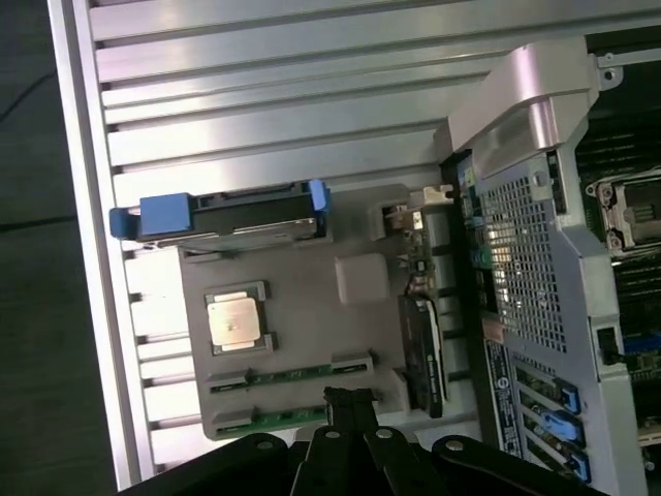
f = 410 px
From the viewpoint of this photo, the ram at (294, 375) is 14.4in away.
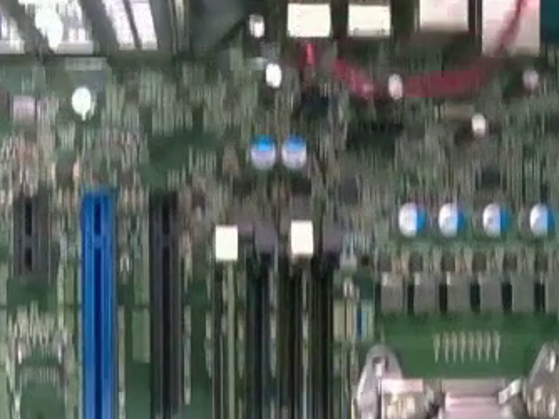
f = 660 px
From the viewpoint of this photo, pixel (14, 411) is 7.6in away.
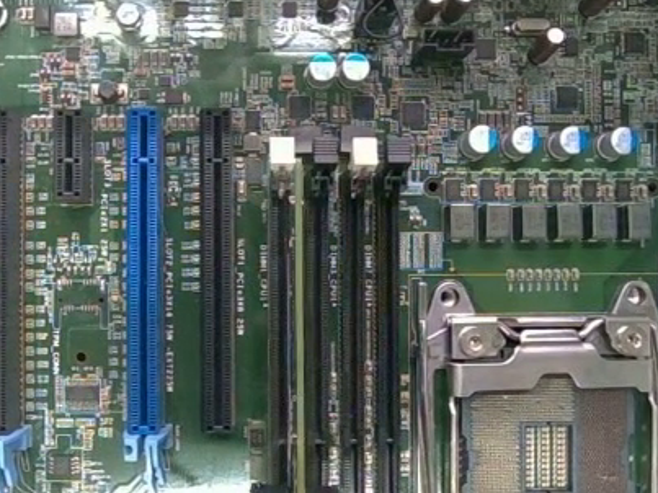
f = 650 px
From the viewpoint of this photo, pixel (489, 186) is 7.6in away.
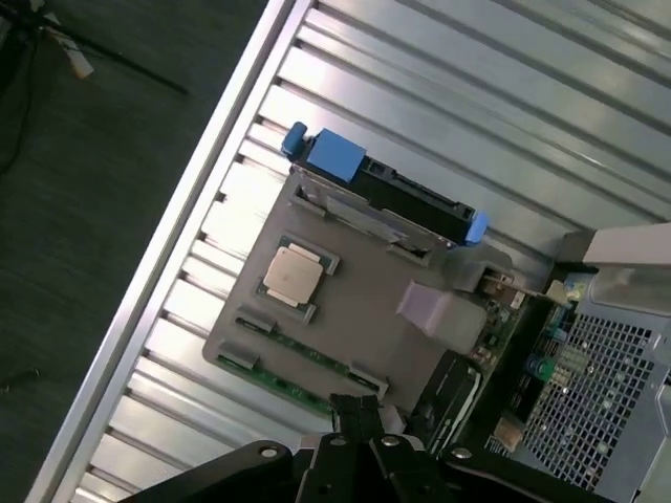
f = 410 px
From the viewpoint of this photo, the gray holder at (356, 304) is 14.6in away.
